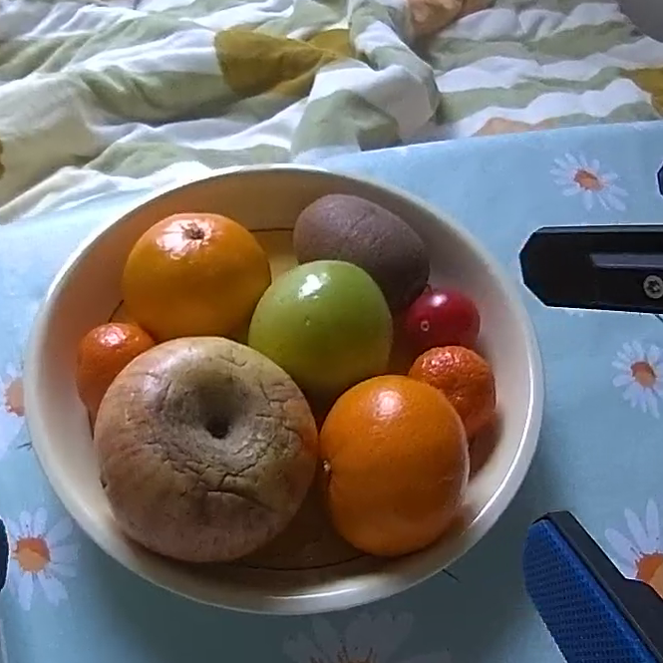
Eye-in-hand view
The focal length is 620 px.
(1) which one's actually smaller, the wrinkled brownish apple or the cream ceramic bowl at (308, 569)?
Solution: The wrinkled brownish apple.
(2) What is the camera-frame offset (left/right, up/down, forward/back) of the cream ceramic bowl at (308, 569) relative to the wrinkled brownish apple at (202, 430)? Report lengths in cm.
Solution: Right by 3.3 centimeters; down by 5.3 centimeters; forward by 2.3 centimeters.
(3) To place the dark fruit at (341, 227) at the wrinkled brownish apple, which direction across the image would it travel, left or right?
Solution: Left.
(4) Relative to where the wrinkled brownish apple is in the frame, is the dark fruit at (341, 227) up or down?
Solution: Up.
